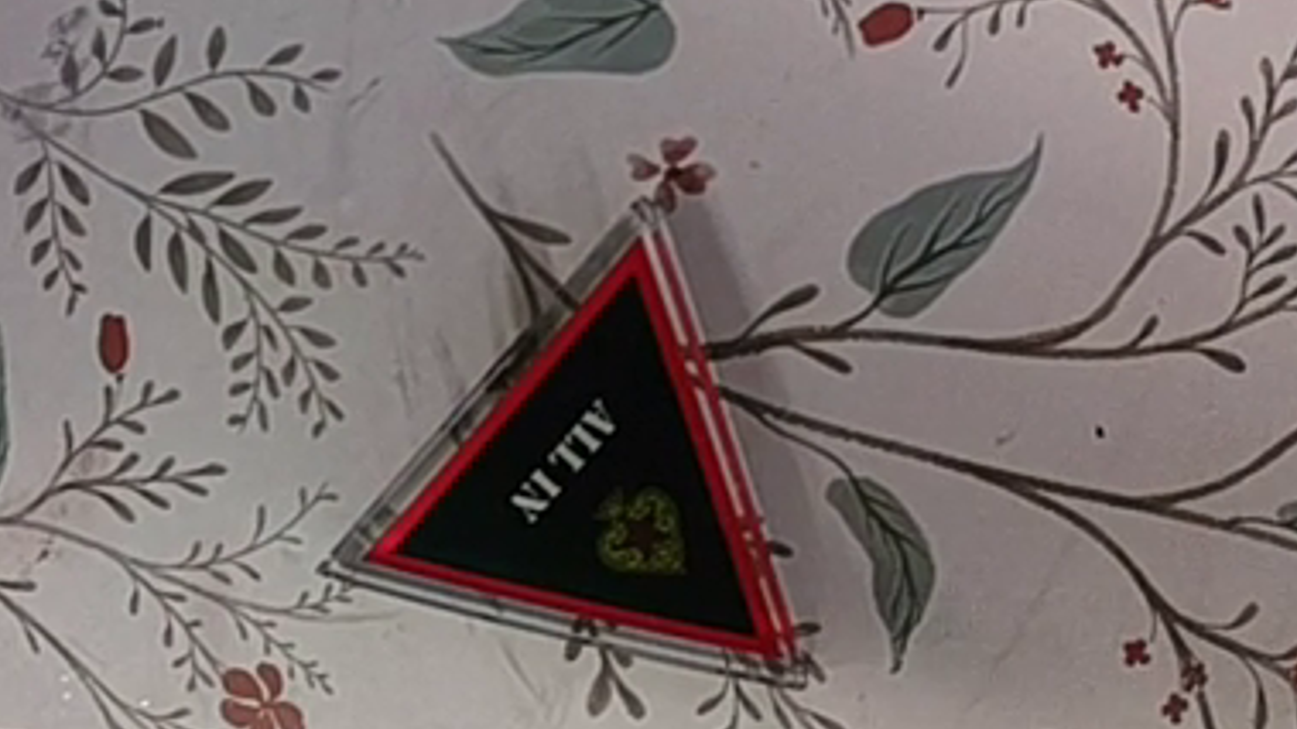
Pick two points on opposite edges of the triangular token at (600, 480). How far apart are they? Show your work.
Actual size ≈ 5.8 cm
Edges: (484, 379), (796, 651)
Apparent size = √((796 - 484)² + (651 - 379)²) = 414 px
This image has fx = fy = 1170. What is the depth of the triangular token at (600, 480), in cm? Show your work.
Distance = focal length · actual size / apparent size = 1170 · 5.8 / 414 = 16.4 cm
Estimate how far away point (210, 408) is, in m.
0.18
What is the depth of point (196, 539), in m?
0.17
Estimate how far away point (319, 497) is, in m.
0.17
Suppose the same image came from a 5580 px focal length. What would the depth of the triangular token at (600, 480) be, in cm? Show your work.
Distance = focal length · actual size / apparent size = 5580 · 5.8 / 414 = 78.2 cm
